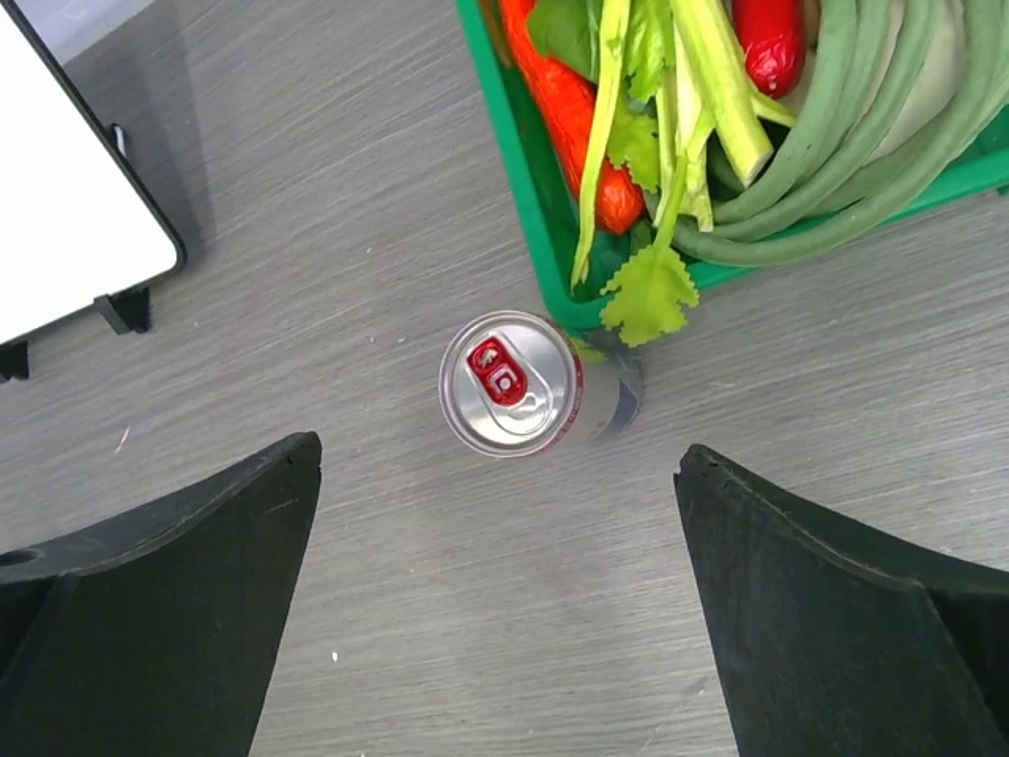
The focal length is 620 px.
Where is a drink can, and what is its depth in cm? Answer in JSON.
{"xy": [524, 387], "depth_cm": 21.1}
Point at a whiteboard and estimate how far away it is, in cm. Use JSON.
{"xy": [85, 237], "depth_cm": 41.6}
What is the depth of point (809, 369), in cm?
30.0
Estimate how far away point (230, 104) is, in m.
0.446
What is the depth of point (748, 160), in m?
0.236
